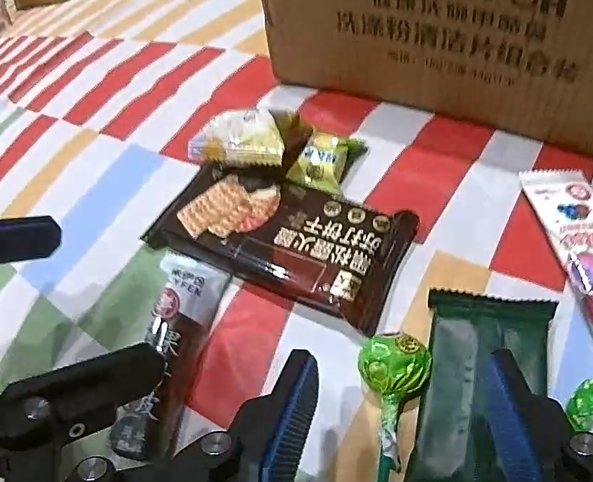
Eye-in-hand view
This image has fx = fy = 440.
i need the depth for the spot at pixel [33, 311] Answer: From where the picture was taken, the spot at pixel [33, 311] is about 21.0cm away.
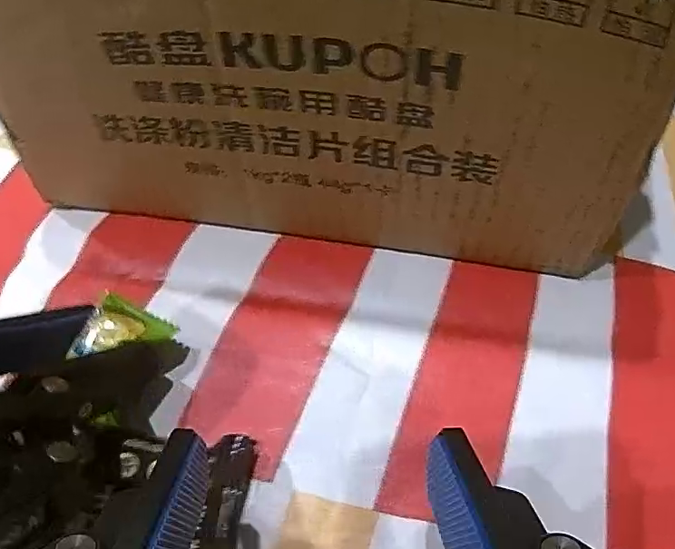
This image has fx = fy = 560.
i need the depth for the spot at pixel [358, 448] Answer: From where the picture was taken, the spot at pixel [358, 448] is about 17.0cm away.
